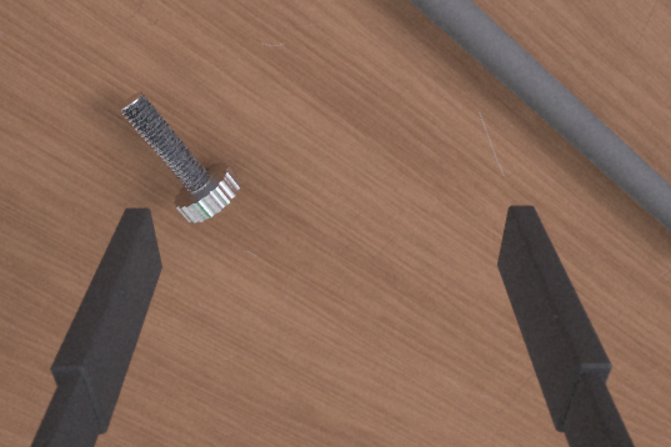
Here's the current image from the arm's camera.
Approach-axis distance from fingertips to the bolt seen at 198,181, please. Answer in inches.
1.5 inches ahead.
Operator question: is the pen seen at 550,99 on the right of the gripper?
yep
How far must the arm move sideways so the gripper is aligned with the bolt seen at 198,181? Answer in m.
Roughly 0.037 meters to the left.
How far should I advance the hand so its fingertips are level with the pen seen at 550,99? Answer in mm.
37 millimeters along the approach axis.
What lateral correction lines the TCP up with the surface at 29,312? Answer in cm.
10.9 centimeters to the left, roughly.
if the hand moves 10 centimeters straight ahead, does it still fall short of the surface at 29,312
nope
